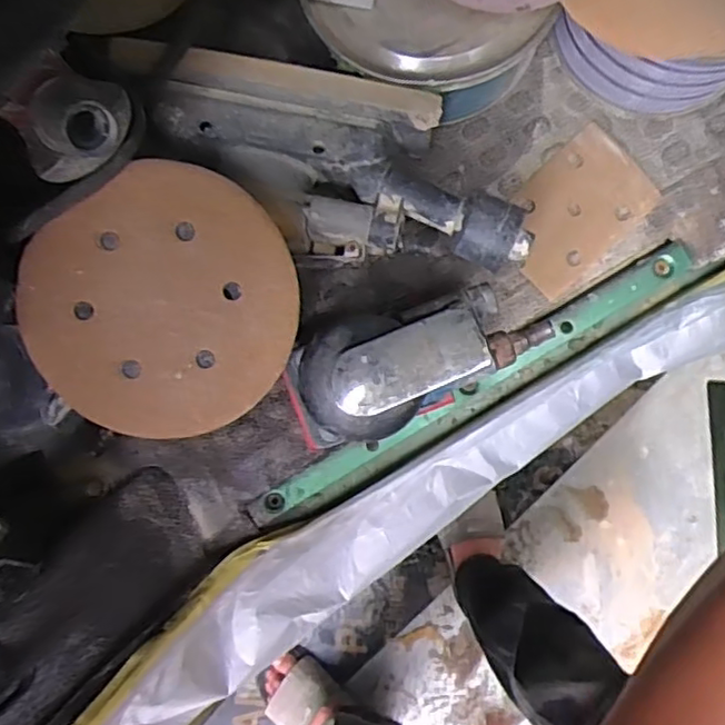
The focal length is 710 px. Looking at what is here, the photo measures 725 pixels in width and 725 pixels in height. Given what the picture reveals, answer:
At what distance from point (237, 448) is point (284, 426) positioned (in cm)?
3.4

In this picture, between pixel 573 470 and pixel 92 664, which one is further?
pixel 573 470

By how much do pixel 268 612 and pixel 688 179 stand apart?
15.32 inches

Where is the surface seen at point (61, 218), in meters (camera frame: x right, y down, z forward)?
(-0.158, -0.075, 0.371)

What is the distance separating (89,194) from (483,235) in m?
0.21

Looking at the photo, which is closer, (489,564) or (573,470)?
(489,564)

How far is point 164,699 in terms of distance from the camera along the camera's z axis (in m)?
0.40

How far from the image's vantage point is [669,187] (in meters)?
0.46

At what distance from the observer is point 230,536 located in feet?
1.57

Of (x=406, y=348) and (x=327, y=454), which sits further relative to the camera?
(x=327, y=454)

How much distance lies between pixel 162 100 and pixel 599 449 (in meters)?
0.97

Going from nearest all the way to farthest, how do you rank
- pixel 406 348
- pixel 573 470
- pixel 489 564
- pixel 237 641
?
pixel 406 348 → pixel 237 641 → pixel 489 564 → pixel 573 470

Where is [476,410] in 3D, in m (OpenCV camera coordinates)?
(0.078, 0.033, 0.483)

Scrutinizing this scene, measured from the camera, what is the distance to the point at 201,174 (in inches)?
14.82

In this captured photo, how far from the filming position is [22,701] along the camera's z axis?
13.09 inches

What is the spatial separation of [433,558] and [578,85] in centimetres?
84.5

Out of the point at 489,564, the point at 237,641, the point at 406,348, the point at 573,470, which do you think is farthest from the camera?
the point at 573,470

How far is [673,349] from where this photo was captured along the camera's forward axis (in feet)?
1.63

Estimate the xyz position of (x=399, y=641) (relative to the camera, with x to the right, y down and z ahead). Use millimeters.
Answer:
(61, 456, 1151)

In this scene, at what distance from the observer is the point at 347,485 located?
0.48m

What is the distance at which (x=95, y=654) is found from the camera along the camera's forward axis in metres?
0.38

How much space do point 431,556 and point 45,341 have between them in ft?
2.88

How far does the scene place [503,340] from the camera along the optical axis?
0.39 meters
